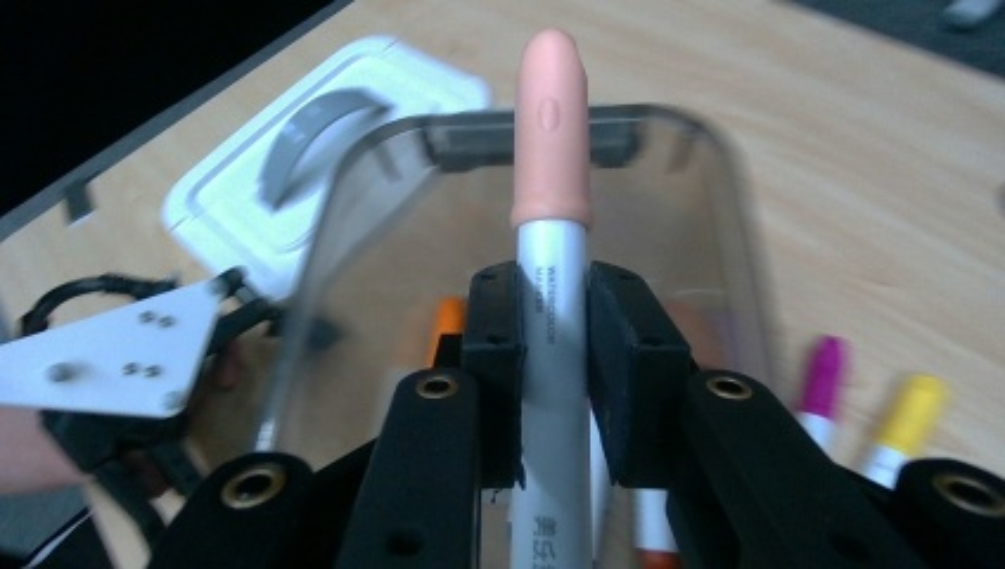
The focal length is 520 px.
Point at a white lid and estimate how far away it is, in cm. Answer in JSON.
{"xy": [250, 224], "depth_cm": 38.2}
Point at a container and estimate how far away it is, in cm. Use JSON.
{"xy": [735, 259], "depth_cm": 17.4}
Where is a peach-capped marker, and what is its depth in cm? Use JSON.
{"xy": [551, 238], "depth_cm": 10.8}
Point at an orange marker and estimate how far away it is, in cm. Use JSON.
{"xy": [444, 321], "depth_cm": 30.3}
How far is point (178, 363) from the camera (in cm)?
20.4
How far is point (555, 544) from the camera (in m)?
0.088
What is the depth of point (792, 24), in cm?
40.2
